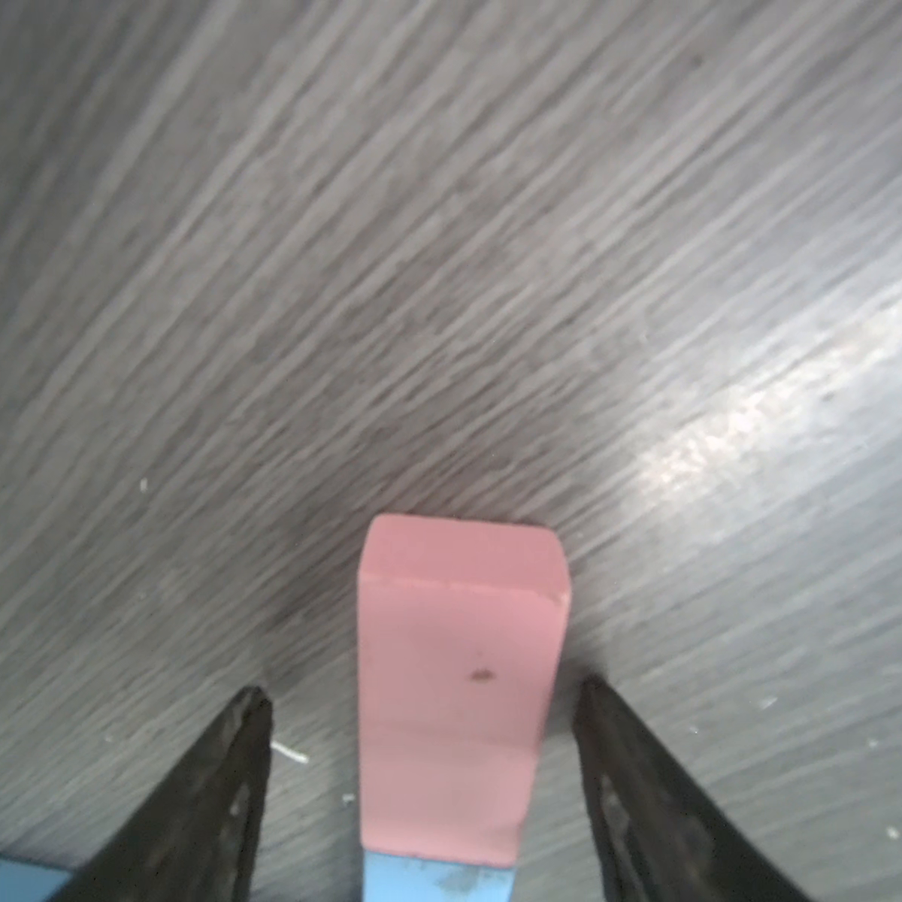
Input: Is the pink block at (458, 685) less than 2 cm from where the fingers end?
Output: No.
